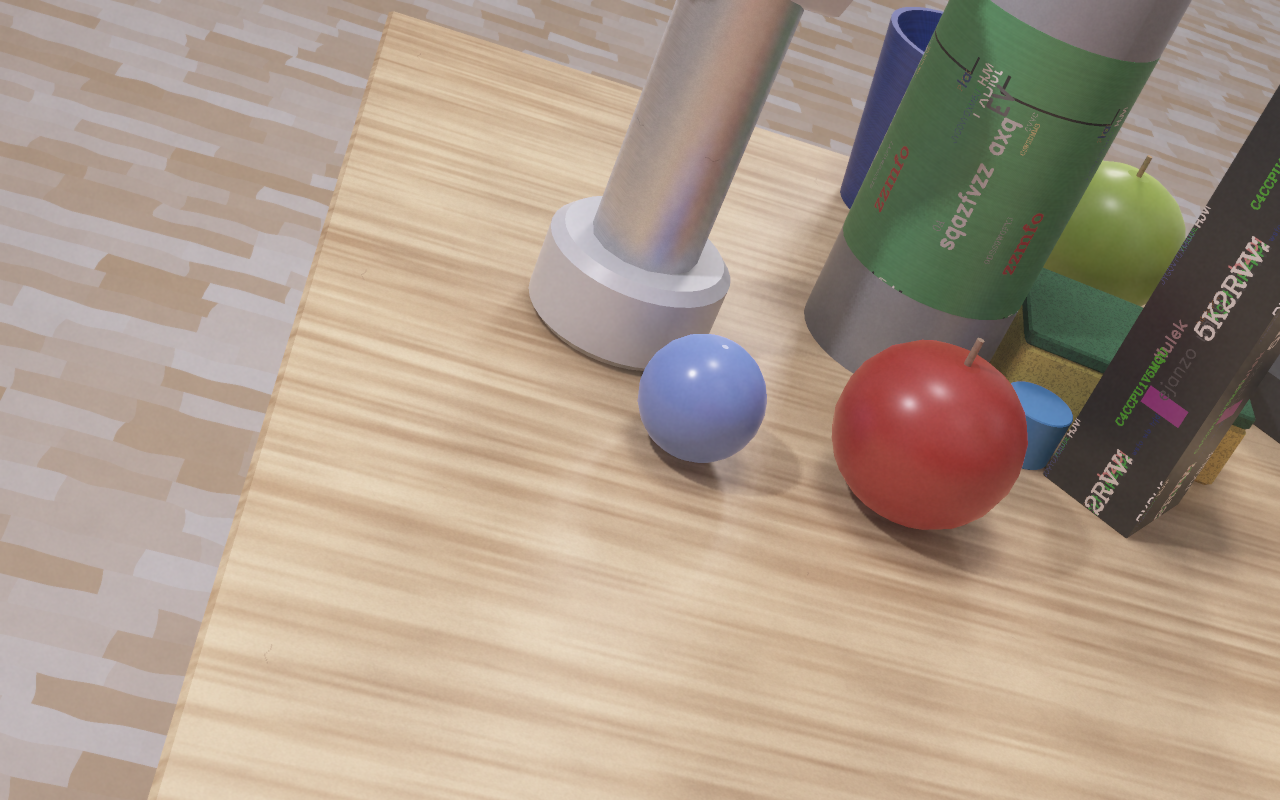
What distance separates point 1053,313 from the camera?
66.2cm

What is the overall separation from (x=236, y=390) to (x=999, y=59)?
4.336 feet

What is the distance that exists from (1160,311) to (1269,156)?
0.07m

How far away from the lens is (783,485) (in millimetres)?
566

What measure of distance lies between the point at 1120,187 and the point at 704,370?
280mm

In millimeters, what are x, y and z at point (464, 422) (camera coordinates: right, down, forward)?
(-56, 7, 534)

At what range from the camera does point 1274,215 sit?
55.0cm

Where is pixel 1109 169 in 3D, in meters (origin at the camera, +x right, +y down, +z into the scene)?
(0.207, -0.101, 0.733)

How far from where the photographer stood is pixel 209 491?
1628mm

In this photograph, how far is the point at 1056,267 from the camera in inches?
28.82

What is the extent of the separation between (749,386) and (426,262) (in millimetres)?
139

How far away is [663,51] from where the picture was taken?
0.55m

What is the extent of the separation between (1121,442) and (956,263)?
3.48 inches

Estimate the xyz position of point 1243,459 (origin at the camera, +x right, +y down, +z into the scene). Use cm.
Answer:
(25.3, 2.5, 69.7)

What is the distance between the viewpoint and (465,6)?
2.79 meters

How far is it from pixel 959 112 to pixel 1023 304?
111 mm

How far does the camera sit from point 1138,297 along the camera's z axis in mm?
732

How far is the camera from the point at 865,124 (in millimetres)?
747
